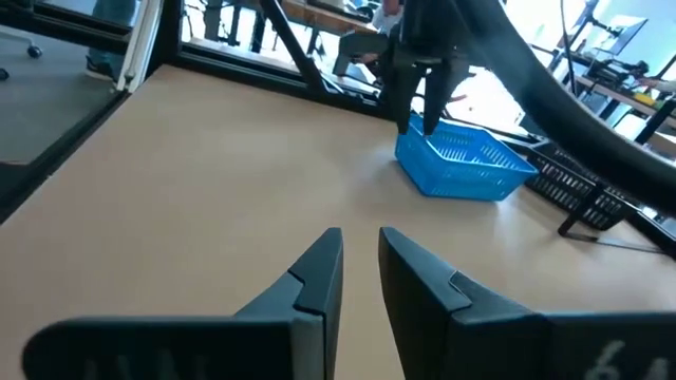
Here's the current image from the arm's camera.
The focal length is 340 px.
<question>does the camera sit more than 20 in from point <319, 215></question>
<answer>no</answer>
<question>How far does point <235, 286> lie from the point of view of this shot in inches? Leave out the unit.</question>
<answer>8.8</answer>
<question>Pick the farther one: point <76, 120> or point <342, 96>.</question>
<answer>point <342, 96></answer>
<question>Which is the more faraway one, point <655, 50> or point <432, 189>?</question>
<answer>point <655, 50></answer>
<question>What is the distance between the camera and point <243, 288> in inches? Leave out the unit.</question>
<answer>8.9</answer>
